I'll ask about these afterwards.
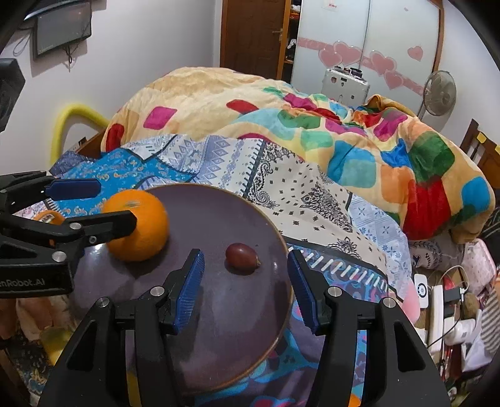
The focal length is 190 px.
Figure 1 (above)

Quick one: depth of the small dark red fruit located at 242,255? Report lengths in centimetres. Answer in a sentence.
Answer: The small dark red fruit located at 242,255 is at a depth of 14.9 centimetres.
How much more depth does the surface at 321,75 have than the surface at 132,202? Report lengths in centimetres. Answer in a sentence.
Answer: With the surface at 132,202 set to zero depth, the surface at 321,75 sits at 123.1 centimetres.
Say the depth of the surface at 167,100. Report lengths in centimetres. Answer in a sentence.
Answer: Along the camera's viewing axis, the surface at 167,100 is 48.3 centimetres out.
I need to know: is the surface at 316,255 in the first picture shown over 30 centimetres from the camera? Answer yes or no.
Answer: No.
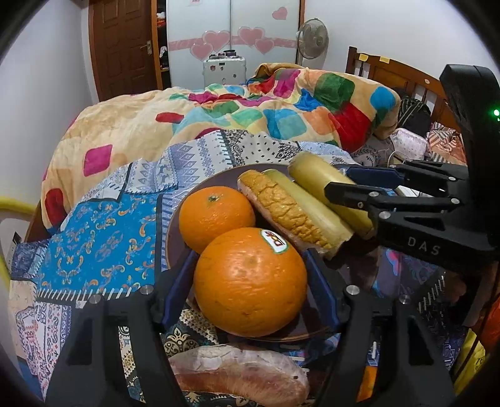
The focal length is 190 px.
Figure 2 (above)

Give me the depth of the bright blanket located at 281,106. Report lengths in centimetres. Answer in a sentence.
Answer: Seen from the camera, the bright blanket located at 281,106 lies at a depth of 55.1 centimetres.
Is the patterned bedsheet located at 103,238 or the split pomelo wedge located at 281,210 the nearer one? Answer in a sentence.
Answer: Of the patterned bedsheet located at 103,238 and the split pomelo wedge located at 281,210, the lower depth value goes to the split pomelo wedge.
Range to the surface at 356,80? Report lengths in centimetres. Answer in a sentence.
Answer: Relative to the camera, the surface at 356,80 sits at a depth of 47.0 centimetres.
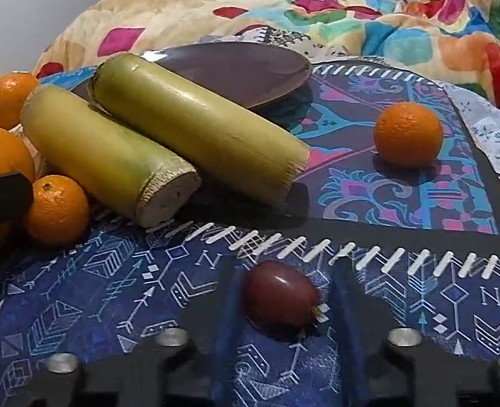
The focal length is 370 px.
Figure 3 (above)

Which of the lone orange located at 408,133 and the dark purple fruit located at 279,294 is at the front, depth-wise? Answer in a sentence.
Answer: The nearer to the camera, of the lone orange located at 408,133 and the dark purple fruit located at 279,294, is the dark purple fruit.
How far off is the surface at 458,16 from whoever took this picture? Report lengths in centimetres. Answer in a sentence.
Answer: Looking through the camera, the surface at 458,16 is about 64.3 centimetres away.
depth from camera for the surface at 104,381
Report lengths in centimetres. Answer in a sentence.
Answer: Looking through the camera, the surface at 104,381 is about 7.0 centimetres away.
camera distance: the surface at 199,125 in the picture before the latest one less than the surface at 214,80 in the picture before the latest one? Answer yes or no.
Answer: Yes.
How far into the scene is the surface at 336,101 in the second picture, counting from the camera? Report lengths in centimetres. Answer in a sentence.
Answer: From the look of it, the surface at 336,101 in the second picture is 54.2 centimetres from the camera.
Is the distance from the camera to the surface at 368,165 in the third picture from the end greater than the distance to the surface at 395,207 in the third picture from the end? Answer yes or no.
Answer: Yes.
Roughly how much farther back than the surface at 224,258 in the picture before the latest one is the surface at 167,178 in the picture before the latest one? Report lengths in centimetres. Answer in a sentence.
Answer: Seen from the camera, the surface at 167,178 in the picture before the latest one lies further off than the surface at 224,258 in the picture before the latest one by about 25.7 centimetres.
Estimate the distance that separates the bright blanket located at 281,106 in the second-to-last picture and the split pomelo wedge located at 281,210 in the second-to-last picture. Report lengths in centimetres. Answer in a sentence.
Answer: The Euclidean distance from the bright blanket located at 281,106 in the second-to-last picture to the split pomelo wedge located at 281,210 in the second-to-last picture measures 52.7 centimetres.
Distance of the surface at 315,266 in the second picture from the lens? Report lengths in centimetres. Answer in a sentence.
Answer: From the lens, the surface at 315,266 in the second picture is about 9.2 centimetres away.
